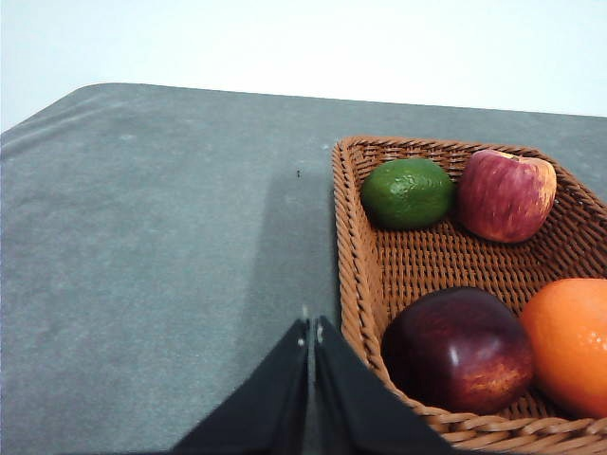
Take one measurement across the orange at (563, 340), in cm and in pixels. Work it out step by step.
Actual size ≈ 6.6 cm
Opposite edges: (563, 280), (563, 407)
Apparent size = 407 - 280 = 127 px
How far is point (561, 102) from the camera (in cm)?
73.3
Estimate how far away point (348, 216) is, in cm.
27.7
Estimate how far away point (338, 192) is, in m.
0.31
